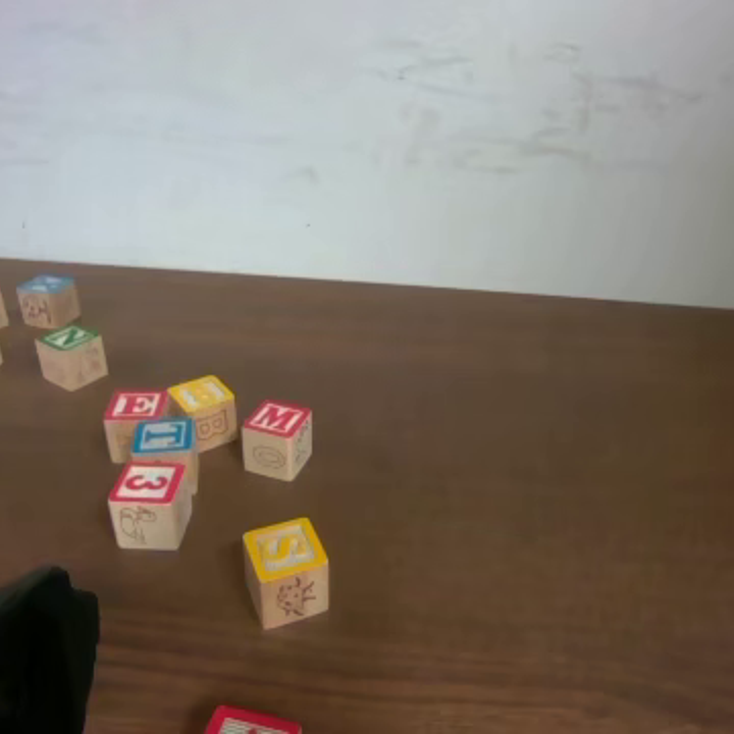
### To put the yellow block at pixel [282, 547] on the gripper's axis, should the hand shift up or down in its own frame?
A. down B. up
A

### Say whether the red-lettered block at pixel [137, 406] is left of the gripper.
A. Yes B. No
A

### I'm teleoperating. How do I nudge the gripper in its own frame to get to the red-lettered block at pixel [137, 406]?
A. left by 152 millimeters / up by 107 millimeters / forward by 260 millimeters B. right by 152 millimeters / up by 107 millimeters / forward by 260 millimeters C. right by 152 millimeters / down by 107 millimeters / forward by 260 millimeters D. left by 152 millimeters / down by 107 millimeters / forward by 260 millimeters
D

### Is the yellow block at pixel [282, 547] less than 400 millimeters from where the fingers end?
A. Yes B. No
A

